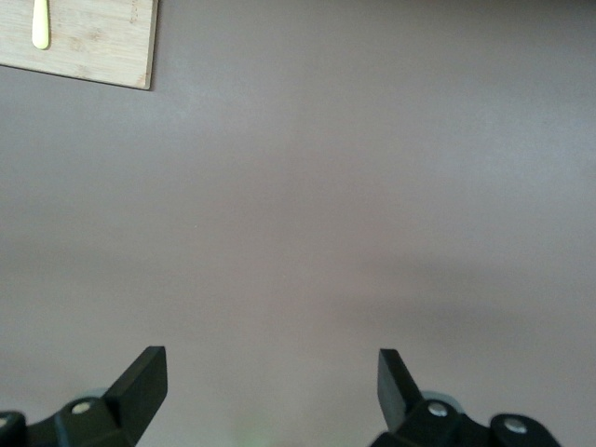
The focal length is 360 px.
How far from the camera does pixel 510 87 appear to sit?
0.547 metres

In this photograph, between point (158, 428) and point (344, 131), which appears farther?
point (158, 428)

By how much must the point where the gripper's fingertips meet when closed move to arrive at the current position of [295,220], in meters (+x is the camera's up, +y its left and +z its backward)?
(0.068, -0.003, -0.430)

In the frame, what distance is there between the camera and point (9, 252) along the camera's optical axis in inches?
24.25

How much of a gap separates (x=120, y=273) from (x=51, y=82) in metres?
0.324

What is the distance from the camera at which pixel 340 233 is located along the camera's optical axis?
23.48 inches

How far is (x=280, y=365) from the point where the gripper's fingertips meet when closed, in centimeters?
51.8

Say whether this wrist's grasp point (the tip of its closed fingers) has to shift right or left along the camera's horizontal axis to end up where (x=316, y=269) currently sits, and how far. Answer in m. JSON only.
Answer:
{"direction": "right", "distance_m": 0.037}

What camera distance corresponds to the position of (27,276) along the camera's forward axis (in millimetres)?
623

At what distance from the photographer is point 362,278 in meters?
0.610

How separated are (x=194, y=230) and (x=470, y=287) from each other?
1.562 ft

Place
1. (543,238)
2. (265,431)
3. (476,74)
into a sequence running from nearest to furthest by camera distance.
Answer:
(476,74) < (543,238) < (265,431)

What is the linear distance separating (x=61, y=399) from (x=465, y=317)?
0.750m

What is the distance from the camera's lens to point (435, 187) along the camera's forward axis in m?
0.579

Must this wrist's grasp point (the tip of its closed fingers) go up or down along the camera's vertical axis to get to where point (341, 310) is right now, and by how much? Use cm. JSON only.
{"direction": "down", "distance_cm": 8.8}

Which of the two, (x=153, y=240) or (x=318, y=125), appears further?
(x=153, y=240)

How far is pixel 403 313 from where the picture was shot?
62.0 centimetres

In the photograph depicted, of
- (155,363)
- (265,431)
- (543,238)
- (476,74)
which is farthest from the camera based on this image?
(265,431)

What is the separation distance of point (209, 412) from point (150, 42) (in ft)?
2.097

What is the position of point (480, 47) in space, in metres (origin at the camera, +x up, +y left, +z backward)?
(0.268, -0.270, -0.537)

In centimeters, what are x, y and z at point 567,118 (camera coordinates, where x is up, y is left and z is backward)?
(16.5, -41.5, -55.4)

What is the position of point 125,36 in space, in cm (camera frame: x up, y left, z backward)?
(28.2, 26.3, -53.5)

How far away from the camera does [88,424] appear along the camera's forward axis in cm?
9.8

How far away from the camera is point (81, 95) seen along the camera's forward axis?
0.565 meters

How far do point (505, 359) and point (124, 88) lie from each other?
2.577ft

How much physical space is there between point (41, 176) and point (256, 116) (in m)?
0.371

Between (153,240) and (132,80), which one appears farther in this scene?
(153,240)
